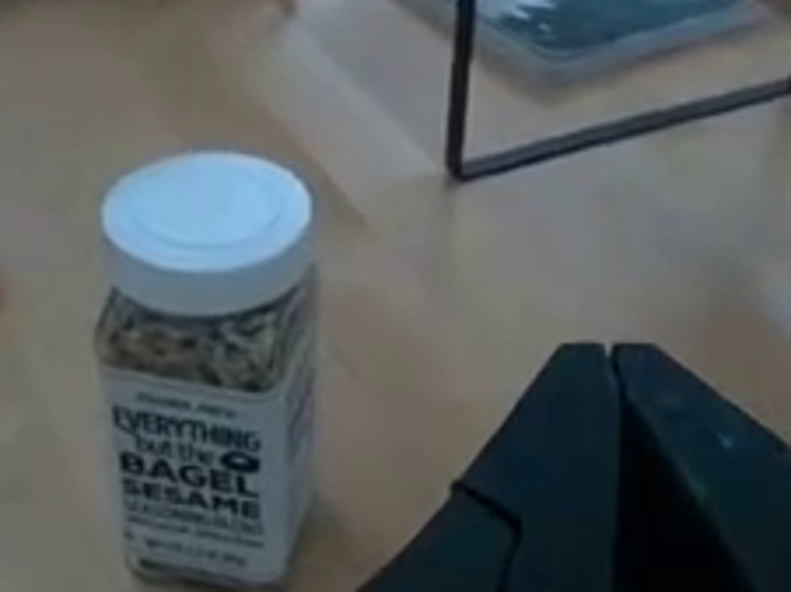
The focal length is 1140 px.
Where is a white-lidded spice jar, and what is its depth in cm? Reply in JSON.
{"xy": [208, 211], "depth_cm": 24.6}
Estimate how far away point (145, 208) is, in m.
0.245
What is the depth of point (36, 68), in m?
0.508
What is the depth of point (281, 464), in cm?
26.6
